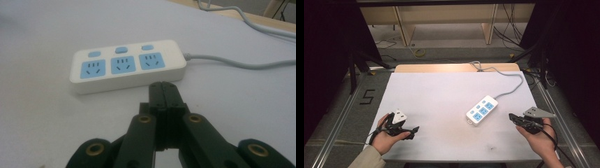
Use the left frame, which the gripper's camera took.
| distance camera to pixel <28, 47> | 11.7 inches |
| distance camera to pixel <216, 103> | 8.4 inches |
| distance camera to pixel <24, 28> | 13.4 inches |
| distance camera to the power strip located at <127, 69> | 8.4 inches |
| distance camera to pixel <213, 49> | 11.5 inches |
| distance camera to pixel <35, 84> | 9.3 inches |
